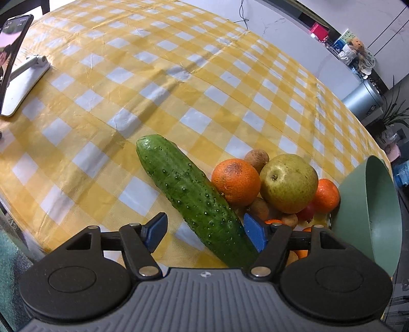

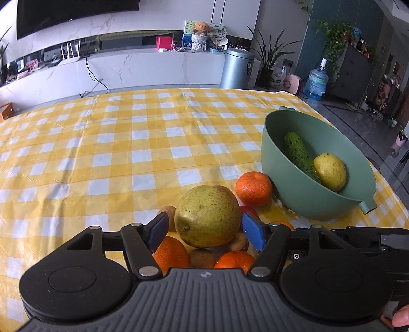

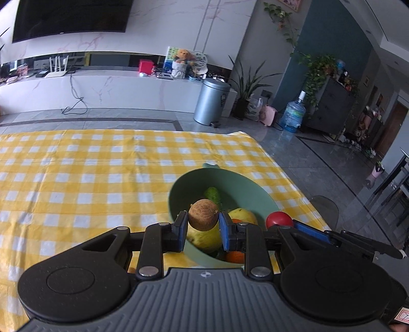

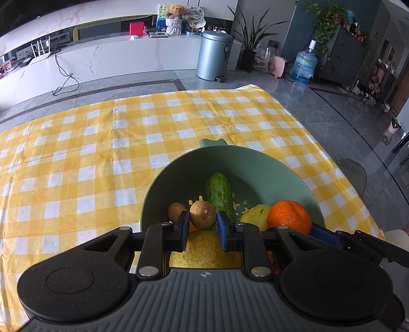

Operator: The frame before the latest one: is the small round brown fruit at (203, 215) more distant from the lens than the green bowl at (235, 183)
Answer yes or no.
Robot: no
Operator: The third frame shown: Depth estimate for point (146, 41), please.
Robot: 1.402 metres
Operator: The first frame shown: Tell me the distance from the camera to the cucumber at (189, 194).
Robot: 0.148 metres
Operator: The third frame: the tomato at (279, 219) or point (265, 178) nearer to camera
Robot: the tomato at (279, 219)
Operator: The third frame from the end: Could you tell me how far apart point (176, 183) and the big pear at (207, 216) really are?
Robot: 0.104 metres
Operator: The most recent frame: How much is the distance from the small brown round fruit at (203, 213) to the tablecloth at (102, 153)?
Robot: 0.233 metres
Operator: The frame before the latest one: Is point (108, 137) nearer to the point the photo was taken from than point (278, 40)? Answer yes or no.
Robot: yes
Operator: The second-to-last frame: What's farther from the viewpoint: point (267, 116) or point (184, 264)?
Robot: point (267, 116)
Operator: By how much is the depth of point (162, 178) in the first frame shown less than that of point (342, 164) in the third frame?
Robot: 1.984 metres
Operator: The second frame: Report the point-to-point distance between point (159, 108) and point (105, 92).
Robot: 1.262 metres
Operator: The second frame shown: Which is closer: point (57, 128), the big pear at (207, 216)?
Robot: the big pear at (207, 216)
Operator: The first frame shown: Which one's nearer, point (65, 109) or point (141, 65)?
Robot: point (65, 109)
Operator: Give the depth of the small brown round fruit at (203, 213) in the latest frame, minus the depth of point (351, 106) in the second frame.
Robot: -2.333 metres
